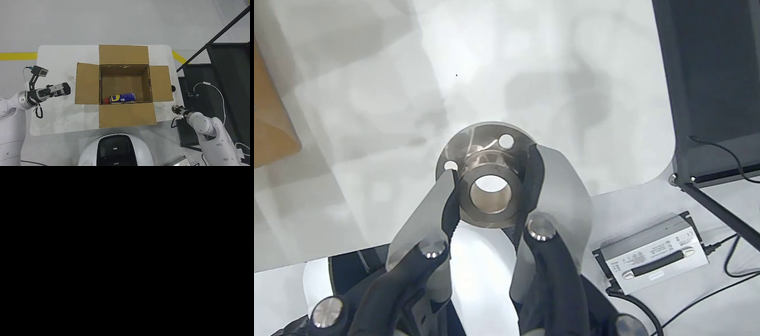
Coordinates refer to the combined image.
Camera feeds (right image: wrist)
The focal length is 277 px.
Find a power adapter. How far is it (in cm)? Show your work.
Location: (651, 253)
Edges: (609, 272), (699, 237)
Apparent span = sqrt((699 - 609)^2 + (272 - 237)^2) = 97 px
Actual span ≈ 25.9 cm
Distance from the camera = focal length * actual span / apparent span = 277 * 25.9 / 97 = 74.0 cm
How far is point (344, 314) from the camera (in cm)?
7.2
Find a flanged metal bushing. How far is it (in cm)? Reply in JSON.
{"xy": [487, 140], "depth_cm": 12.7}
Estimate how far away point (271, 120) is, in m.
0.225
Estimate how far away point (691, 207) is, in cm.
73.9
